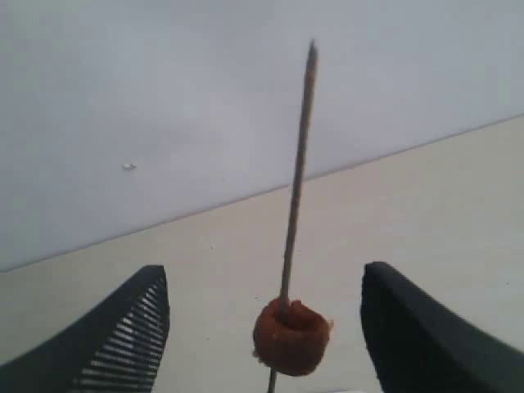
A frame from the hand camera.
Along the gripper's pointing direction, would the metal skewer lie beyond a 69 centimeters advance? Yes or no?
no

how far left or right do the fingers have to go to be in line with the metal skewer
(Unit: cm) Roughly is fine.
5 centimeters to the right

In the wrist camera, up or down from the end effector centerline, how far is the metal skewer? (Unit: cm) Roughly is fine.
3 centimeters up

